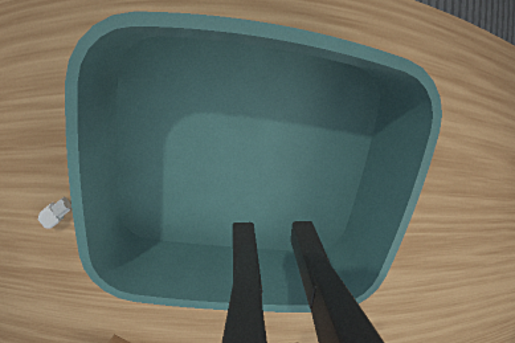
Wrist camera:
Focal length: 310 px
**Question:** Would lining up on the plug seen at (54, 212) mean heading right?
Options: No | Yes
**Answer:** No

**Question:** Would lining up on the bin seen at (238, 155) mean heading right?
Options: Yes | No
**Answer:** No

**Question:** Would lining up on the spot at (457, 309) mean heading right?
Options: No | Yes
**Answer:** Yes

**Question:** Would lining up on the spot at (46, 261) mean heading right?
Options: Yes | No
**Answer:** No

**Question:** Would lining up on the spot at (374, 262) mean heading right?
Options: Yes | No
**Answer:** Yes

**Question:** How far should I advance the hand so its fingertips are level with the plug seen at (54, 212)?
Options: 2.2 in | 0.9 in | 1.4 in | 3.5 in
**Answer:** 3.5 in

